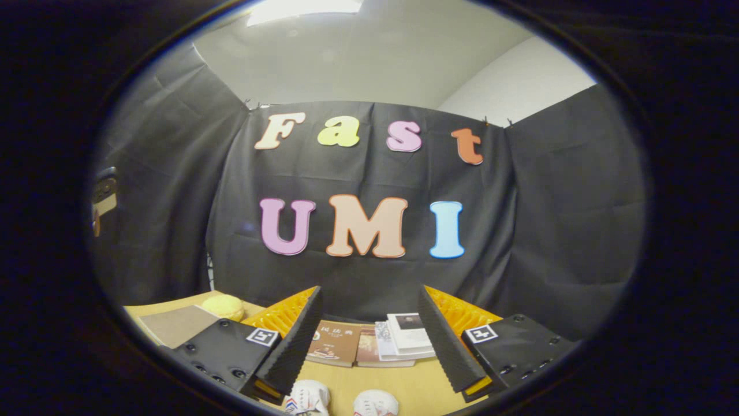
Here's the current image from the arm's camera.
(1) i need the depth for the surface at (435, 174)
Solution: It's about 0.903 meters away.
(2) How far are the surface at (445, 199) and the surface at (461, 262) from each other?
Solution: About 0.357 meters, straight-line.
(3) Do you think the surface at (467, 105) or the surface at (430, 263) is closer to the camera?
Solution: The closer one is the surface at (430, 263).
(4) What depth would a depth sensor at the camera report for the surface at (272, 282)?
Solution: Somewhere near 0.799 meters.
(5) what is distance of the surface at (461, 262) to the camera
Solution: Looks like 0.811 meters.
(6) Tell me the distance between the surface at (430, 263) and the surface at (272, 282).
Solution: It comes to 0.782 meters.
(7) Where along the depth axis is the surface at (445, 199), counting from the camera?
Solution: 0.885 meters or so.
(8) What depth does the camera see the surface at (419, 108) at?
Solution: 0.991 meters.
